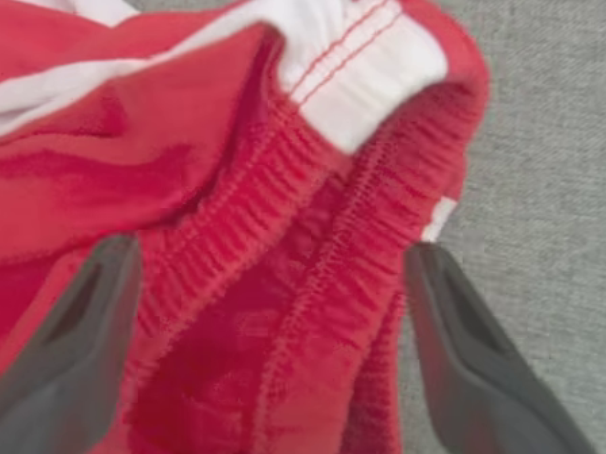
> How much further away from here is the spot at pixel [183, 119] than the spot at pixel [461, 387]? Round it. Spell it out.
Four centimetres
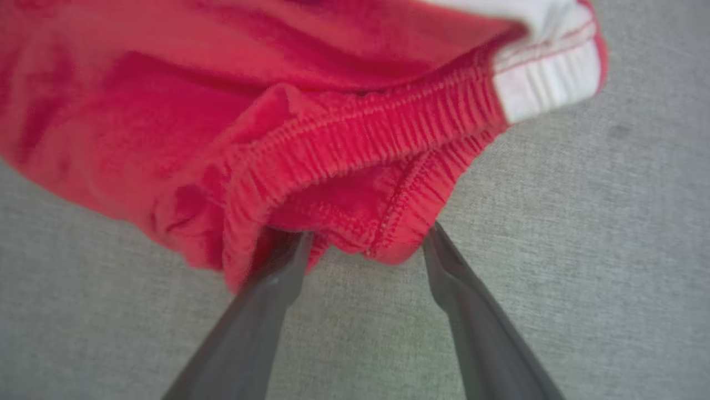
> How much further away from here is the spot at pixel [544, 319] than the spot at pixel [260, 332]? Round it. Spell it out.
Four centimetres
